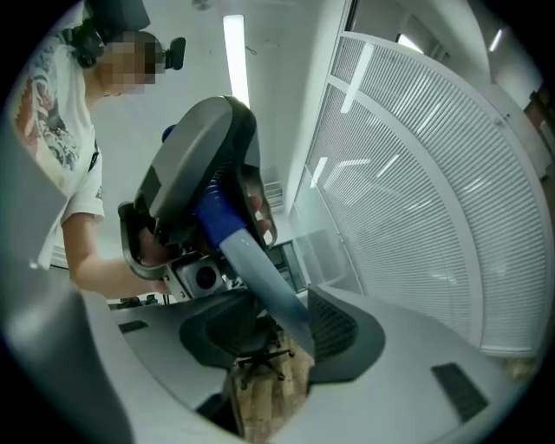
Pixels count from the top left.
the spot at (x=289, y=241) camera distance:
173.7 inches
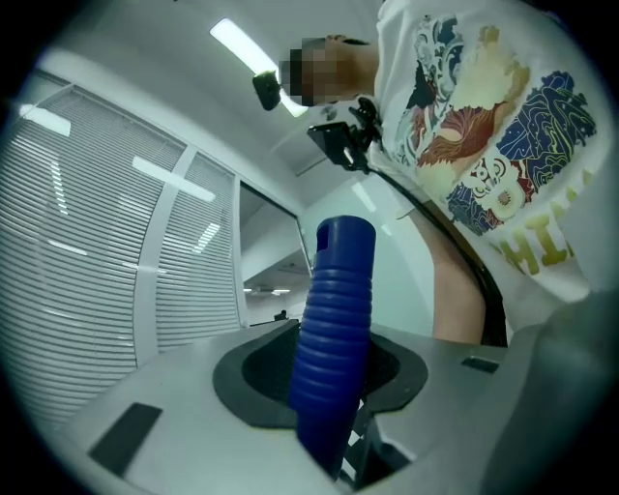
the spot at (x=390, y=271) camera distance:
53.9 inches
